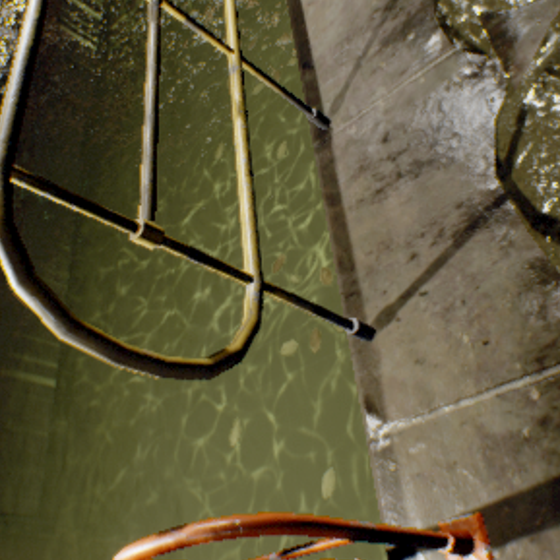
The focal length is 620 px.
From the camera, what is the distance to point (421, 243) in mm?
2095

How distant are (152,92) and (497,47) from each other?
1145 mm

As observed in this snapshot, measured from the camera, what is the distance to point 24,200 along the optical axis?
1357cm

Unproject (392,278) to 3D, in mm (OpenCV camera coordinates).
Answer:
(385, -20, 2134)

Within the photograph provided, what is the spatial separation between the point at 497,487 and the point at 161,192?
12.8 meters

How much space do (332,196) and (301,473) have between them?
7.21 metres

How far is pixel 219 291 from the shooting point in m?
11.6

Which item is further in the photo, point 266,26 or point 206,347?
point 266,26

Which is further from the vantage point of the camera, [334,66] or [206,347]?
[206,347]

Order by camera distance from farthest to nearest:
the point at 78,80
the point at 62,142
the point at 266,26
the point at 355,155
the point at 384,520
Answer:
the point at 78,80
the point at 62,142
the point at 266,26
the point at 355,155
the point at 384,520

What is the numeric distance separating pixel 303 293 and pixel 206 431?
2.82 metres

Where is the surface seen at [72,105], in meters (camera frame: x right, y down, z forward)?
(-5.53, -4.72, 16.11)

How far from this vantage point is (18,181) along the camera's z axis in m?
1.29

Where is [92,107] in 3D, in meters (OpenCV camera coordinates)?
(-5.07, -4.72, 16.29)

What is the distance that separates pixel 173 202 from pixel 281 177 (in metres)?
3.15

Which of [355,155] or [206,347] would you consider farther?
[206,347]

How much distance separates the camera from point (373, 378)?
6.78 ft

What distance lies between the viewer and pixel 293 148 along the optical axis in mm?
11520

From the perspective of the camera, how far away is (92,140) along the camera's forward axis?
15640 mm

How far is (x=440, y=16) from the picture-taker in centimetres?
229

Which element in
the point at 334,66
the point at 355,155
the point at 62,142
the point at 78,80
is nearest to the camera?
the point at 355,155

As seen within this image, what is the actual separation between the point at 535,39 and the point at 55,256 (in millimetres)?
13047

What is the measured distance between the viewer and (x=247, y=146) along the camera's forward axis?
201 cm
